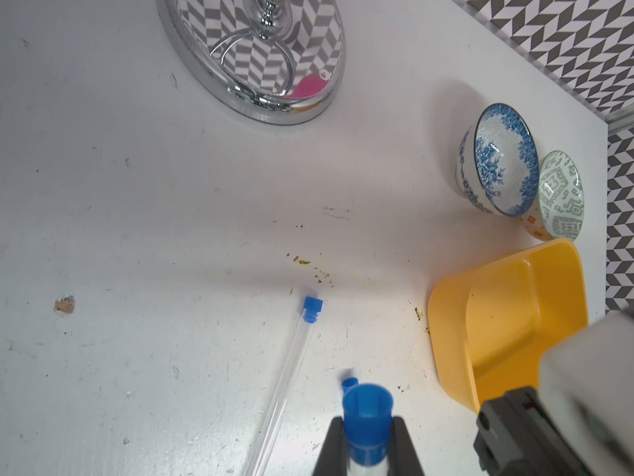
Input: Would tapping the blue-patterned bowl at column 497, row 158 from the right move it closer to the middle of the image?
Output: Yes.
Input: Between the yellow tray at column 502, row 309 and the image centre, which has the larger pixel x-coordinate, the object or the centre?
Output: The object.
